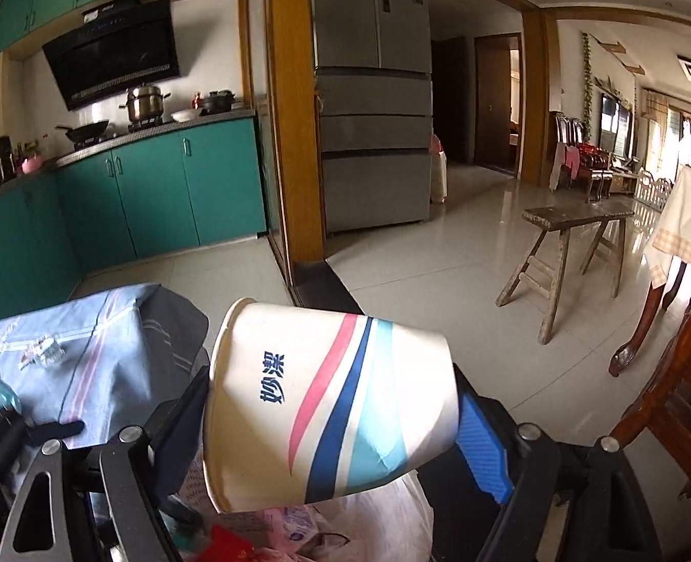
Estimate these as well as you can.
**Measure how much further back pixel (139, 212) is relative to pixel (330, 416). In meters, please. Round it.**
approximately 1.4 m

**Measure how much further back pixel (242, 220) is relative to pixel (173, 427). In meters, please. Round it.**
approximately 1.7 m

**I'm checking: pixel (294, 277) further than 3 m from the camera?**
no

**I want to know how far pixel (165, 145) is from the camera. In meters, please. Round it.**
approximately 1.4 m

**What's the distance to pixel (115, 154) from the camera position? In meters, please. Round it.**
approximately 1.3 m

